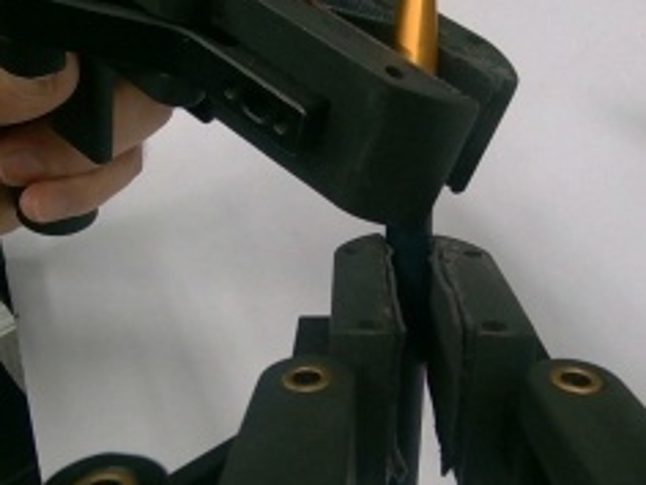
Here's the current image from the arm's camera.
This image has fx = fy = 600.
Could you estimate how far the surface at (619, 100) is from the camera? 0.282 m
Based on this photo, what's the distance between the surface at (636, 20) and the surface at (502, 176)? 0.142 m
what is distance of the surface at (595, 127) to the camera 0.274 m
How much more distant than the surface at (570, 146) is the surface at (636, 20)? 0.053 m
